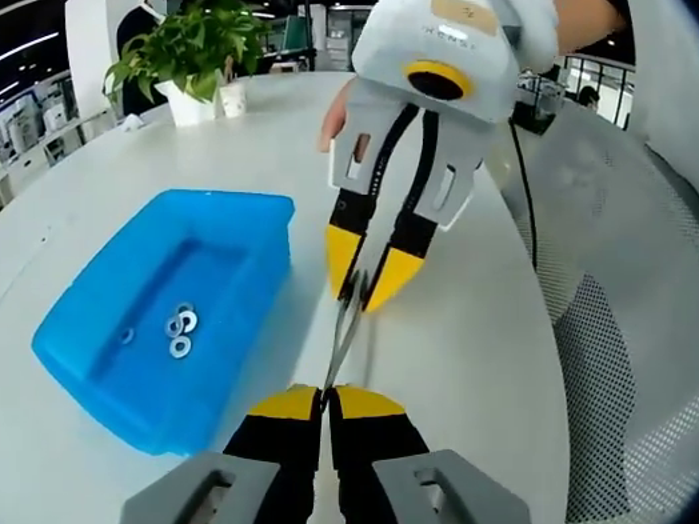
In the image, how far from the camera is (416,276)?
0.681 ft

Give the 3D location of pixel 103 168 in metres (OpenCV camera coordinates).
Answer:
(-0.488, -0.191, 0.382)

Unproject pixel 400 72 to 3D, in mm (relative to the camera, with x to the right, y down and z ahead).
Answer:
(22, -74, 92)

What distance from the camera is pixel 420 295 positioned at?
0.195m

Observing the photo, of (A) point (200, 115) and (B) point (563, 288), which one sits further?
(A) point (200, 115)

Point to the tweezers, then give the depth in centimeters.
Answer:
[343,339], 16.6 centimeters

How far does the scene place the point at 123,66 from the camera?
0.339 metres

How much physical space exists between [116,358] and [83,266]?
0.145 m

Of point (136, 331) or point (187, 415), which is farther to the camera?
point (136, 331)

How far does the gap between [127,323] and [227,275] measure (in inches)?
3.43

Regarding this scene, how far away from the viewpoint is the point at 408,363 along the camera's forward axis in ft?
0.510

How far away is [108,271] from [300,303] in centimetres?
14.1

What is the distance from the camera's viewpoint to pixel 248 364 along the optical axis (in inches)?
5.86

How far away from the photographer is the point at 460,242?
24.1cm

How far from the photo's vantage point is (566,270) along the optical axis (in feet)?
0.685

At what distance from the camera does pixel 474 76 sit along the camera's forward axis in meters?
0.077

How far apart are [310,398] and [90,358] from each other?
0.158m

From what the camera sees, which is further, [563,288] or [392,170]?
[392,170]
